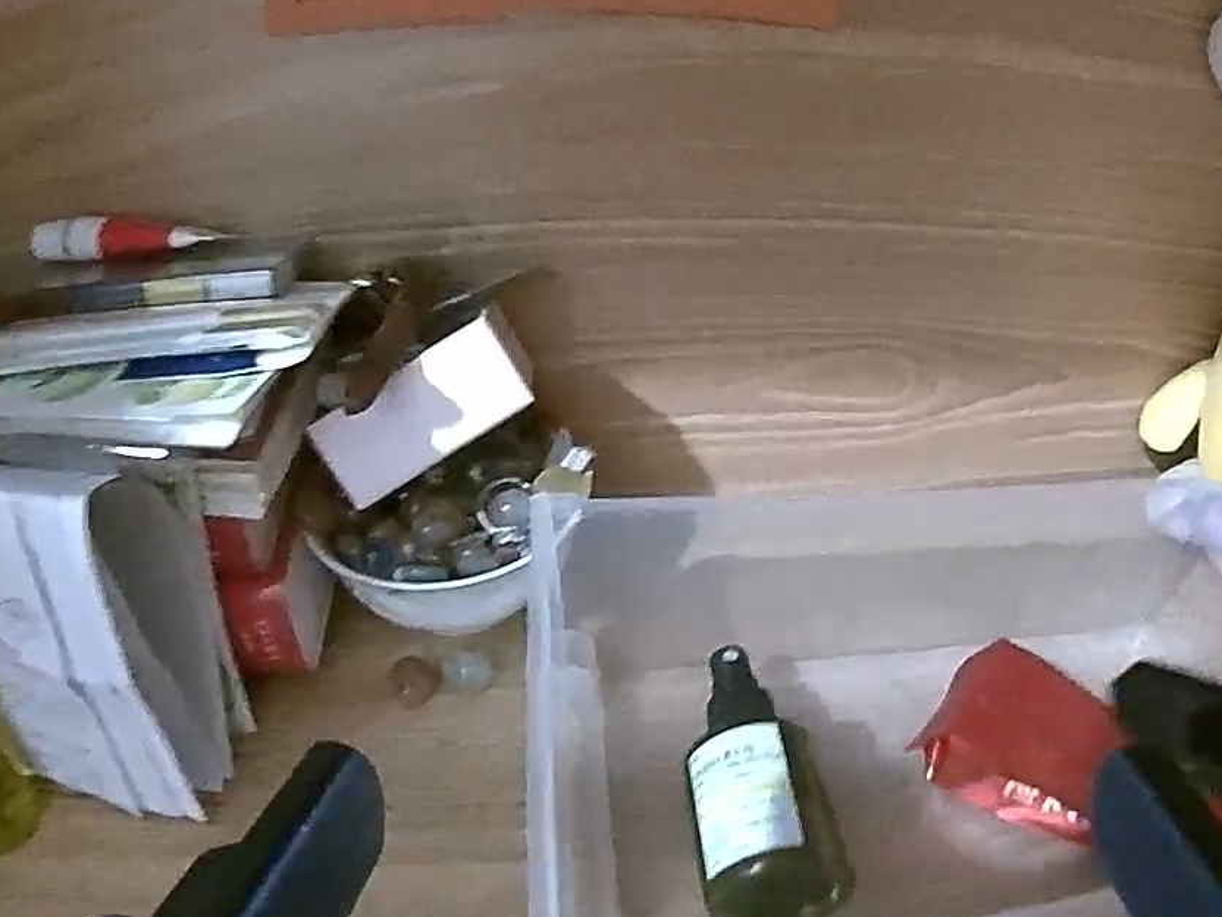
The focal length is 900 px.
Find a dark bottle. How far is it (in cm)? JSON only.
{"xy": [776, 867], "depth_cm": 22.4}
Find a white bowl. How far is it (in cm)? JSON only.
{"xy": [448, 607], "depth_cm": 29.3}
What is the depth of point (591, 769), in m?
0.277
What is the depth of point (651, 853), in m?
0.266
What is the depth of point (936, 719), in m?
0.293
